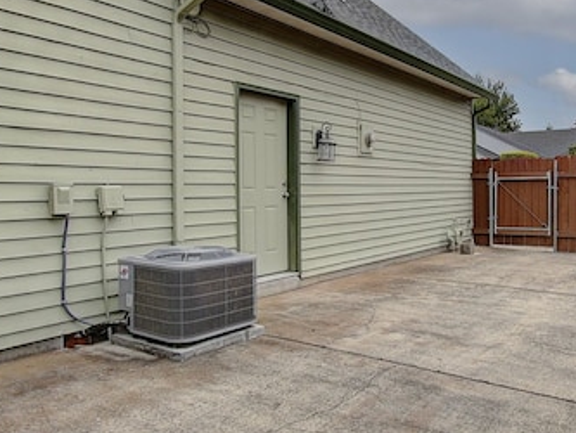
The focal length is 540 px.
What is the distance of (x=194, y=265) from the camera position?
3.49 metres

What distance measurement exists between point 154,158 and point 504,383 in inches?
116

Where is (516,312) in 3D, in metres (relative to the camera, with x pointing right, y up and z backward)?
(1.94, -0.82, -4.34)

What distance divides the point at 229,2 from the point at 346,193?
8.50 ft

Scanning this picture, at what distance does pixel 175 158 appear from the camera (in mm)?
4422

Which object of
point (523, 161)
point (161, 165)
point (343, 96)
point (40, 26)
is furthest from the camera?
point (523, 161)

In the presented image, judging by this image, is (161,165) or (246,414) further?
(161,165)

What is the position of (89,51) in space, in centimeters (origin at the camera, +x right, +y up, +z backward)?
(-130, 112, -388)

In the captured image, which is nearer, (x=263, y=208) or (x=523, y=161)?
(x=263, y=208)

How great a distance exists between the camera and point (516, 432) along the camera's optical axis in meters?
2.21

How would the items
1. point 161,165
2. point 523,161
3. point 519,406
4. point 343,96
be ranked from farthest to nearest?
point 523,161, point 343,96, point 161,165, point 519,406

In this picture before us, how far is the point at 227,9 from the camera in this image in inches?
191

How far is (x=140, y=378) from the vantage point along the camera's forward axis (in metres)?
3.21

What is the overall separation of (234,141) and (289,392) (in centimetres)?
273

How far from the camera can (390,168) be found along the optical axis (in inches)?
284

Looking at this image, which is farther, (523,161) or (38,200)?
(523,161)

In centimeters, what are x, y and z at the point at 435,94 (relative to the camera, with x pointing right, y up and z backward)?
(233, 193, -814)

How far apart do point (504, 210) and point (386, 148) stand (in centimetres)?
337

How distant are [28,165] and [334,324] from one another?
7.56 ft

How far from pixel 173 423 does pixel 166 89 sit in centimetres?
266

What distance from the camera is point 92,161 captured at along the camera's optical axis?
3.94 meters

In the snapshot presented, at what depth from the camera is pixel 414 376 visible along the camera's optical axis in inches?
116

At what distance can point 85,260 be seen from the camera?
396cm
